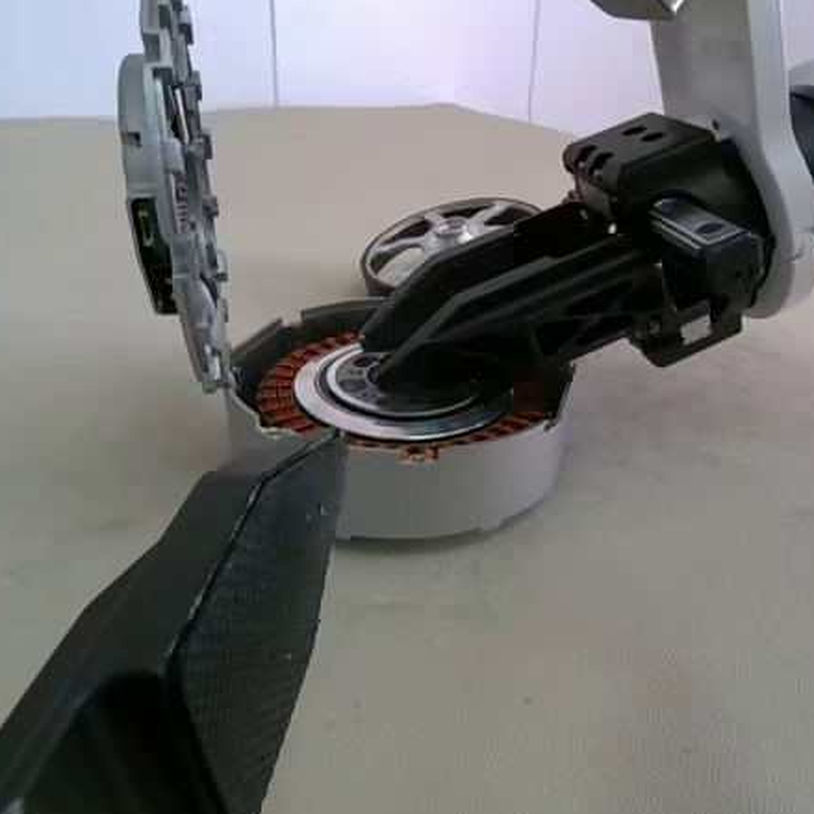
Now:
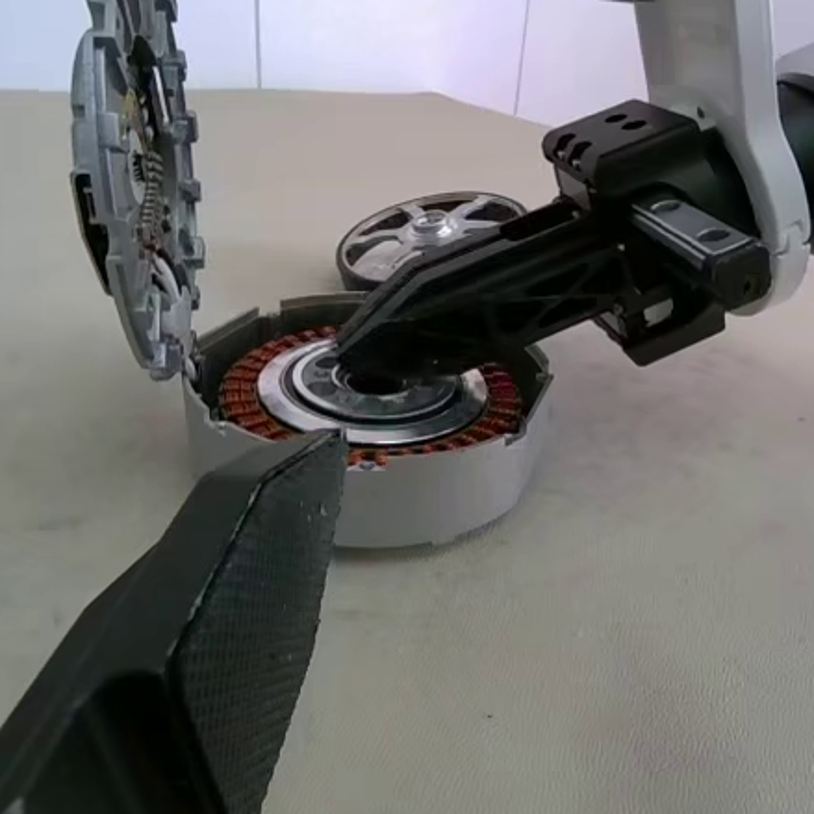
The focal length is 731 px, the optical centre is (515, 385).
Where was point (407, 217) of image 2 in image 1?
[428, 225]
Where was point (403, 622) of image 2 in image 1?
[438, 613]
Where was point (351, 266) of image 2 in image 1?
[375, 274]
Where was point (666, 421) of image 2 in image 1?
[689, 415]
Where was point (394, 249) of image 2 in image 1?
[416, 256]
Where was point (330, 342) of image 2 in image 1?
[356, 346]
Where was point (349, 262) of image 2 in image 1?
[373, 270]
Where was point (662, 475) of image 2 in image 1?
[687, 467]
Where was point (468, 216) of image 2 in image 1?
[487, 221]
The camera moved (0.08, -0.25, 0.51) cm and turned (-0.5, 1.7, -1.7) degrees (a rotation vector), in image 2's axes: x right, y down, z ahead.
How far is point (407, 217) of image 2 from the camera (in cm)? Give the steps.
Match in image 1: (428, 225)
Lens distortion: small
With the camera's turn undone = (428, 225) rotated by (0.5, -1.7, 1.7) degrees = (411, 215)
Disparity in x = 411 - 407 = 4 px, too small to triangulate
Estimated depth ~ 32.6 cm
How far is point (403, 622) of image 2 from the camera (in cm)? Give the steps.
Match in image 1: (438, 613)
Lens distortion: small
With the camera's turn undone = (438, 613) rotated by (0.5, -1.7, 1.7) degrees = (410, 604)
Disparity in y = 604 - 622 = -18 px
Pixels from centre = 604 - 385 = 219 px
Depth = (focal length * move down - pixels from centre * move ahead) / disparity = (731 * (-0.25) - 219 * 0.51) / (-18) = (-182.75 - 111.69) / (-18) = -294.44 / (-18) = 16.4 cm
